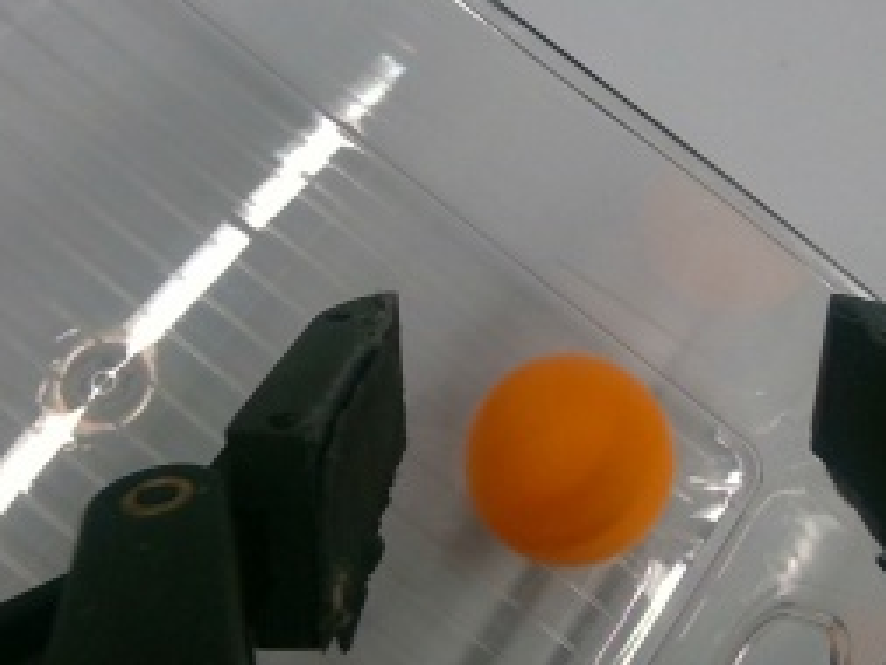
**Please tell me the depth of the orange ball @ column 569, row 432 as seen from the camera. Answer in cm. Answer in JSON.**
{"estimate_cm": 16.6}

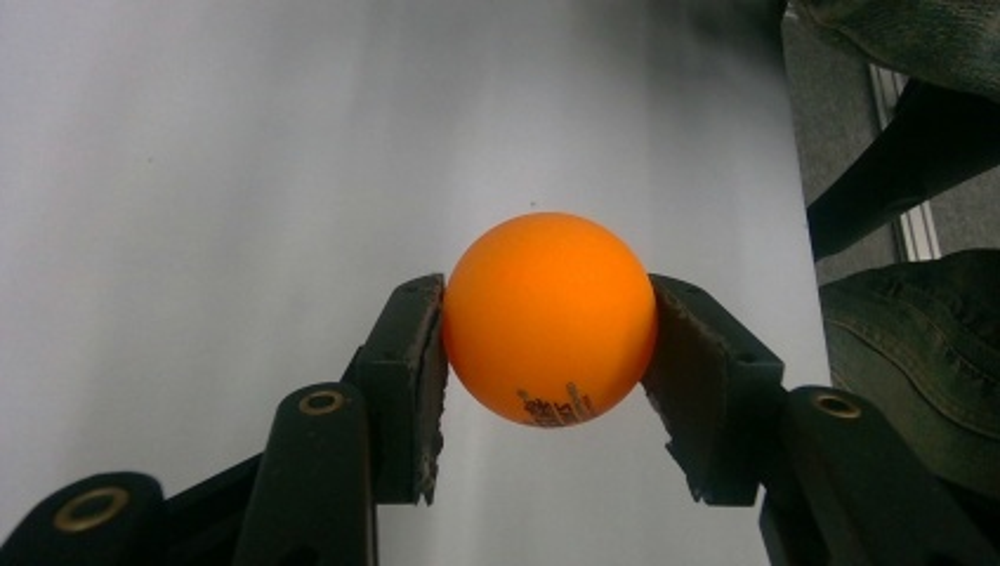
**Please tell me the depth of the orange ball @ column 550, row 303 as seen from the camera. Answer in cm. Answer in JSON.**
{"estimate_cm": 7.1}

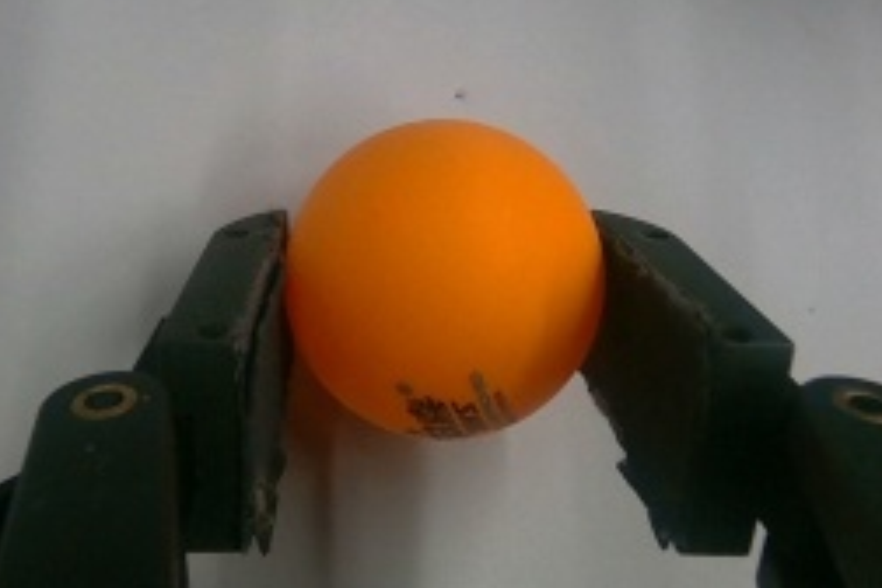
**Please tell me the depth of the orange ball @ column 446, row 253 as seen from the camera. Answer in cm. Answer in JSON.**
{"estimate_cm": 7.1}

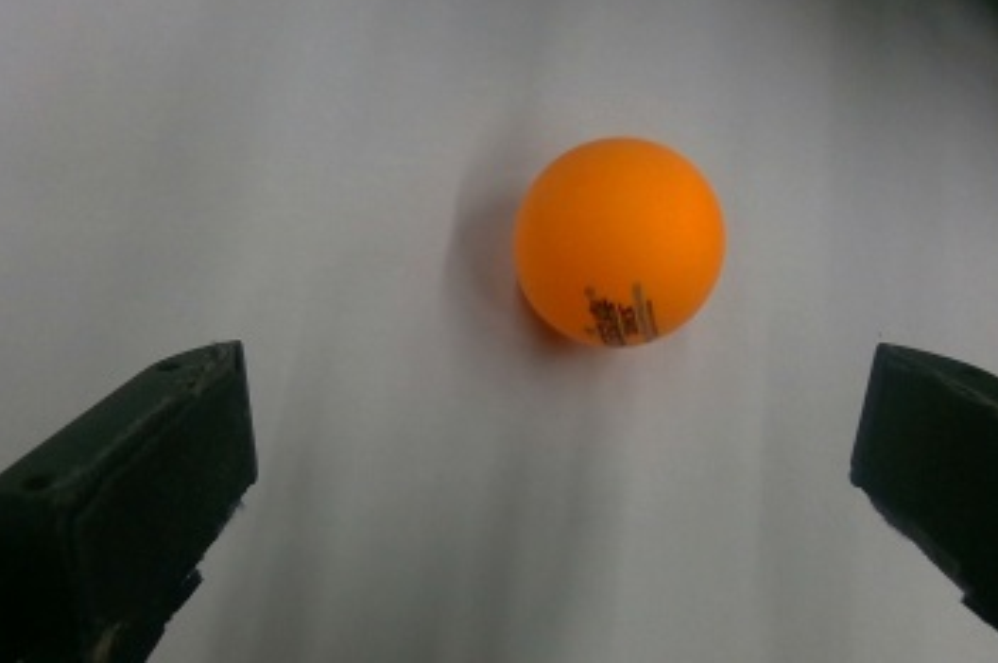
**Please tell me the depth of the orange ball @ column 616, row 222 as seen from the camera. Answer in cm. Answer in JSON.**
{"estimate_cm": 10.2}

